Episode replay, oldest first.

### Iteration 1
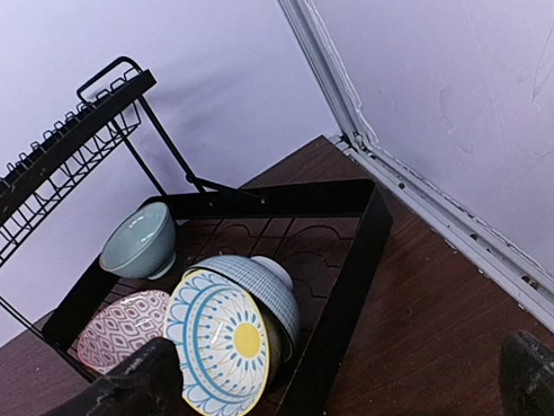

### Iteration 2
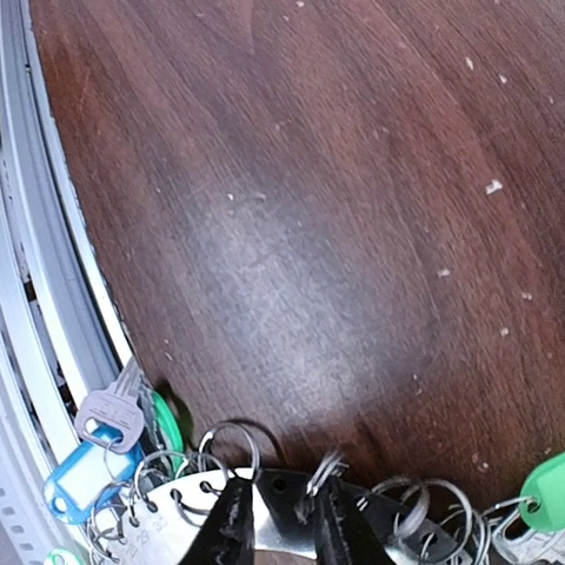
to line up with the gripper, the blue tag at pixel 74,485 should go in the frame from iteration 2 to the right.
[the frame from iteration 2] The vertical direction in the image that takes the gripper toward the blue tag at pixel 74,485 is down.
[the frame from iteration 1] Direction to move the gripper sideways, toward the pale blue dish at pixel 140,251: left.
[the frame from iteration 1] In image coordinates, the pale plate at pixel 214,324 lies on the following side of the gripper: left.
